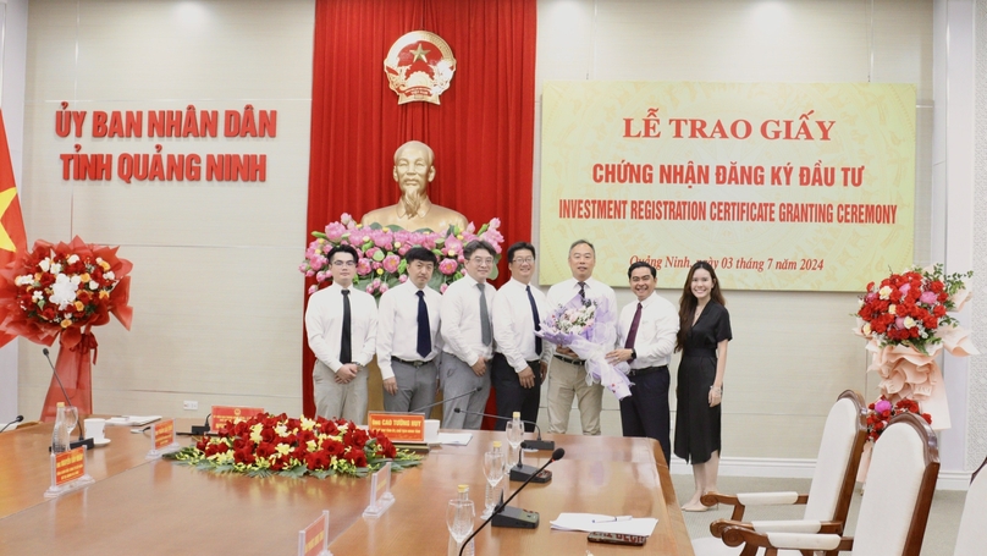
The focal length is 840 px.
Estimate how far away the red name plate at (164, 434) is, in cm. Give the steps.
Edge pixels: (163, 420), (163, 448)
Real size ≈ 10.7 cm
Size in the image = 448 − 420 = 28 px
Distance = focal length × real size / size in the image = 840 × 10.7 / 28 = 321.0 cm
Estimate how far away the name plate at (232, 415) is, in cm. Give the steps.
Edge pixels: (211, 411), (264, 411)
Real size ≈ 21.3 cm
Size in the image = 264 − 211 = 53 px
Distance = focal length × real size / size in the image = 840 × 21.3 / 53 = 337.6 cm
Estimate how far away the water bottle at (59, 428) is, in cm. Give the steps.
Edge pixels: (63, 401), (59, 452)
Real size ≈ 16.6 cm
Size in the image = √((63 − 59)² + (452 − 401)²) = 51 px
Distance = focal length × real size / size in the image = 840 × 16.6 / 51 = 273.4 cm
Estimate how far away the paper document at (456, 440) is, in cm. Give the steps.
Edge pixels: (437, 439), (471, 439)
Real size ≈ 14.0 cm
Size in the image = 471 − 437 = 34 px
Distance = focal length × real size / size in the image = 840 × 14.0 / 34 = 345.9 cm
